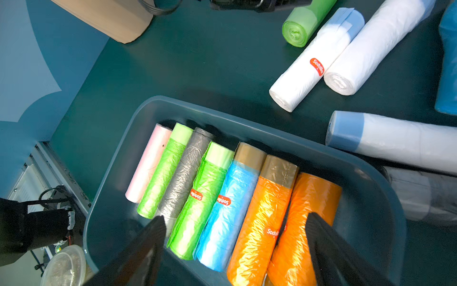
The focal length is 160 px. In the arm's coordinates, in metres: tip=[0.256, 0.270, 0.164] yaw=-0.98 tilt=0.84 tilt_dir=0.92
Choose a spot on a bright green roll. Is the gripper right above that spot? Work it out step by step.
Bright green roll: at (305, 18)
Going straight down, the gripper lands at: (263, 210)
Error right in the picture ≈ 0.078 m
Error up in the picture ≈ 0.247 m
Picture right, in the arm's axes = (cos(yaw), sin(yaw)) = (cos(-0.98), sin(-0.98)) = (0.557, -0.830)
Picture up, in the arm's axes = (-sin(yaw), cos(yaw)) = (0.830, 0.557)
Move = error right × picture right + error up × picture up = 0.078 × (0.557, -0.830) + 0.247 × (0.830, 0.557) = (0.248, 0.073) m
New position = tip + move = (0.256, 0.270) + (0.248, 0.073) = (0.504, 0.343) m
Distance to move = √(0.248² + 0.073²) = 0.259 m
Lined up (within 0.02 m)? 0.259 ≥ 0.02, so no
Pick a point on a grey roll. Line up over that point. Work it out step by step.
Grey roll: at (173, 199)
Going straight down, the gripper lands at: (263, 210)
Error right in the picture ≈ -0.129 m
Error up in the picture ≈ 0.010 m
Picture right, in the arm's axes = (cos(yaw), sin(yaw)) = (cos(-0.98), sin(-0.98)) = (0.557, -0.830)
Picture up, in the arm's axes = (-sin(yaw), cos(yaw)) = (0.830, 0.557)
Move = error right × picture right + error up × picture up = -0.129 × (0.557, -0.830) + 0.010 × (0.830, 0.557) = (-0.064, 0.113) m
New position = tip + move = (0.256, 0.270) + (-0.064, 0.113) = (0.192, 0.383) m
Distance to move = √((-0.064)² + 0.113²) = 0.130 m
Lined up already (within 0.02 m)? 0.130 ≥ 0.02, so no
